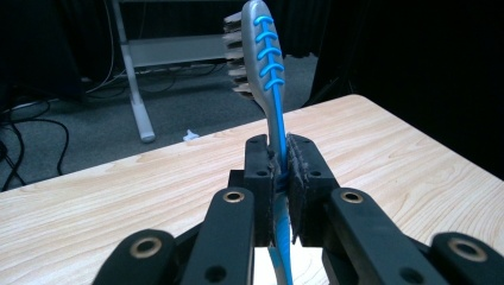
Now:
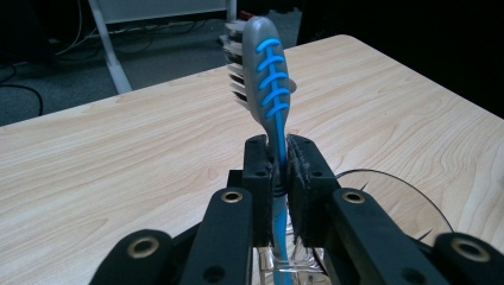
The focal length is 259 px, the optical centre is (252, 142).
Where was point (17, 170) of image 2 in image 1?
[41, 230]
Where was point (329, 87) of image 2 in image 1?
[340, 151]
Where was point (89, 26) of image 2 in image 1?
[119, 67]
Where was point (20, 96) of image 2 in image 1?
[50, 130]
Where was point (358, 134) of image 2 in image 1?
hidden
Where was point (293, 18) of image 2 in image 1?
[308, 62]
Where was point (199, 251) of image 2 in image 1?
on the gripper
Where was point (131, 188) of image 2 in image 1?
hidden
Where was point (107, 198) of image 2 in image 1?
hidden
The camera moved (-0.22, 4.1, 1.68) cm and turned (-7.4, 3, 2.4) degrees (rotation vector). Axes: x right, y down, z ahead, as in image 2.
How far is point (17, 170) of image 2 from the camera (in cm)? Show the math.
Same point in image 1: (41, 230)
Lens distortion: small
Corrected for the turn = (41, 230) rotated by (7.4, -3, -2.4) degrees = (29, 206)
Parallax in y = 206 - 170 = 36 px
Pixels from centre = 206 - 142 = 64 px
Depth = (focal length * move down - pixels from centre * move ahead) / parallax = (259 * 4.1 - 64 * 1.68) / 36 = (1061.9 - 107.52) / 36 = 954.38 / 36 = 26.5 cm
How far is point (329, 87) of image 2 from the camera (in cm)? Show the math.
Same point in image 1: (340, 151)
Lens distortion: small
Corrected for the turn = (340, 151) rotated by (7.4, -3, -2.4) degrees = (325, 114)
Parallax in y = 114 - 87 = 27 px
Pixels from centre = 114 - 142 = -28 px
Depth = (focal length * move down - pixels from centre * move ahead) / parallax = (259 * 4.1 - (-28) * 1.68) / 27 = (1061.9 - (-47.04)) / 27 = 1108.94 / 27 = 41.1 cm
